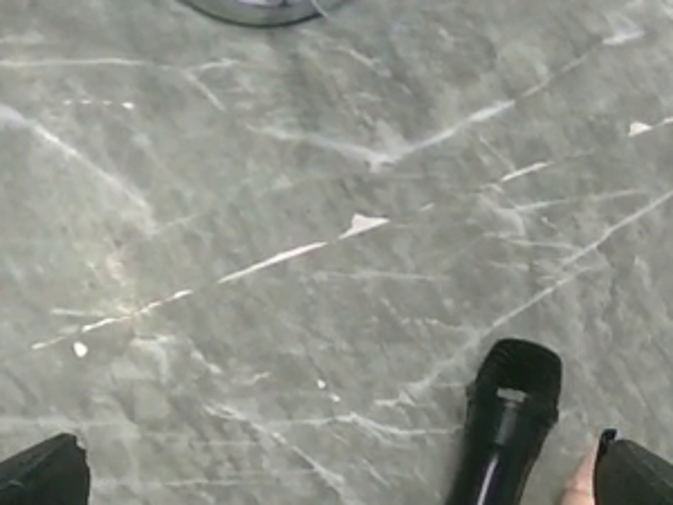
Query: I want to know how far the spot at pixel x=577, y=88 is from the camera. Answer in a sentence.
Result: Along the camera's viewing axis, the spot at pixel x=577, y=88 is 0.548 m out.
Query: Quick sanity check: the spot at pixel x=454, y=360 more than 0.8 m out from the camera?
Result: No
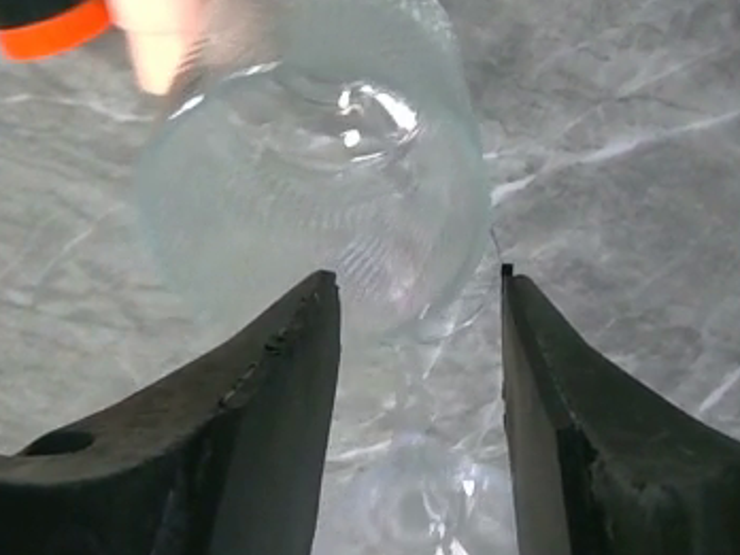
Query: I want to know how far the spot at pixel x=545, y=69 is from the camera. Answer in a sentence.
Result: Along the camera's viewing axis, the spot at pixel x=545, y=69 is 0.261 m out.
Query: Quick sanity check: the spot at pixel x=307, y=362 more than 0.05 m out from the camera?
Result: Yes
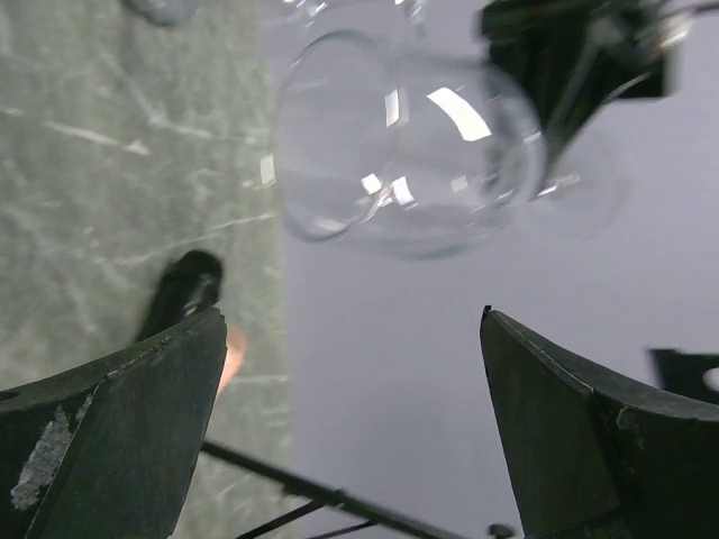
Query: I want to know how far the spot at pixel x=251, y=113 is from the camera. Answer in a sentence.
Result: Along the camera's viewing axis, the spot at pixel x=251, y=113 is 0.578 m out.
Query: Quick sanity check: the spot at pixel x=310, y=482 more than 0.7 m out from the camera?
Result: No
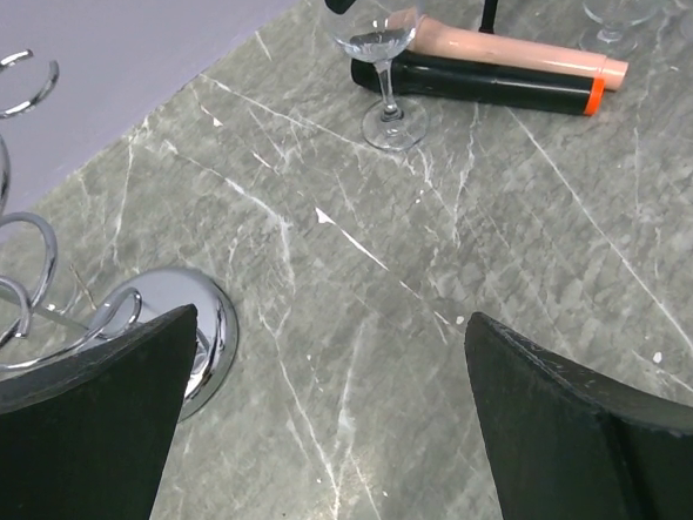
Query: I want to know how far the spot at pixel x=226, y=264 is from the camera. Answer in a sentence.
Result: Along the camera's viewing axis, the spot at pixel x=226, y=264 is 0.444 m out.
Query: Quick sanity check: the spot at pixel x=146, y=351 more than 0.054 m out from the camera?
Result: Yes
